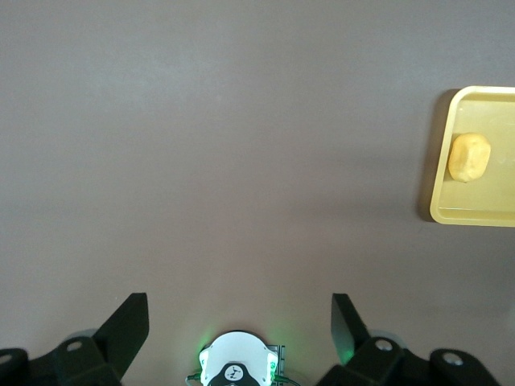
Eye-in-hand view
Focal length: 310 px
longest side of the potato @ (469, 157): 93 millimetres
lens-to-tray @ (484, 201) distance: 630 millimetres
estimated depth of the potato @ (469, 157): 566 millimetres
